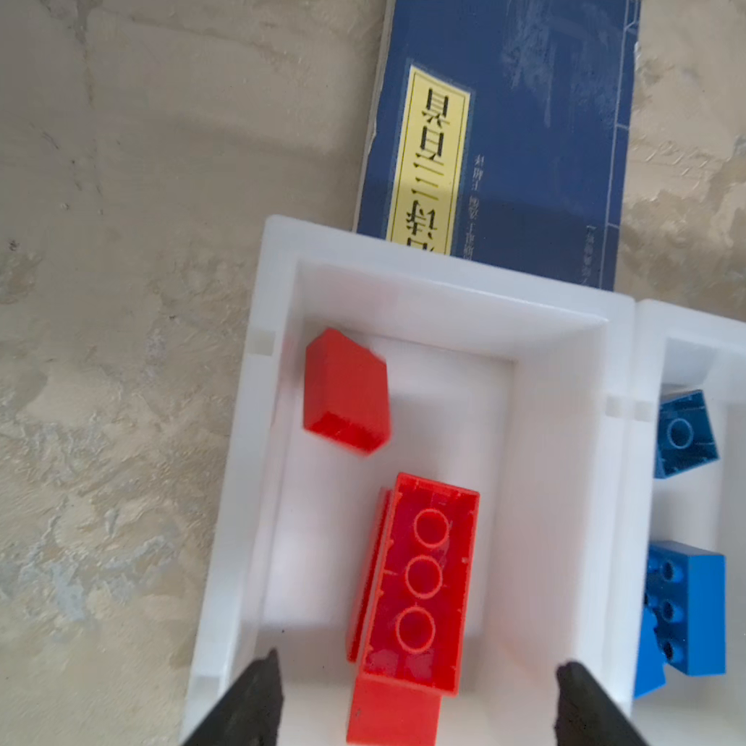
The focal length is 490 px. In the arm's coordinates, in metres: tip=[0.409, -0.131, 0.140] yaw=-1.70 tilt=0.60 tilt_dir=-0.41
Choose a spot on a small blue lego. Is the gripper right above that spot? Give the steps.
Small blue lego: at (687, 451)
Going straight down, the gripper lands at: (375, 604)
Gap right in the picture ≈ 0.151 m
Gap up in the picture ≈ 0.049 m
Picture right, in the arm's axes = (cos(yaw), sin(yaw)) = (cos(-1.70), sin(-1.70)) = (-0.129, -0.992)
Picture up, in the arm's axes = (-sin(yaw), cos(yaw)) = (0.992, -0.129)
Move = gap right × picture right + gap up × picture up = 0.151 × (-0.129, -0.992) + 0.049 × (0.992, -0.129) = (0.029, -0.156) m
New position = tip + move = (0.409, -0.131) + (0.029, -0.156) = (0.438, -0.287) m
Distance to move = √(0.029² + (-0.156)²) = 0.159 m
Lined up (within 0.02 m)? 0.159 ≥ 0.02, so no
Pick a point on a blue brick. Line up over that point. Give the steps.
Blue brick: at (654, 658)
Going straight down, the gripper lands at: (375, 604)
Gap right in the picture ≈ 0.120 m
Gap up in the picture ≈ -0.033 m
Picture right, in the arm's axes = (cos(yaw), sin(yaw)) = (cos(-1.70), sin(-1.70)) = (-0.129, -0.992)
Picture up, in the arm's axes = (-sin(yaw), cos(yaw)) = (0.992, -0.129)
Move = gap right × picture right + gap up × picture up = 0.120 × (-0.129, -0.992) + (-0.033) × (0.992, -0.129) = (-0.048, -0.115) m
New position = tip + move = (0.409, -0.131) + (-0.048, -0.115) = (0.361, -0.246) m
Distance to move = √((-0.048)² + (-0.115)²) = 0.125 m
Lined up already (within 0.02 m)? 0.125 ≥ 0.02, so no
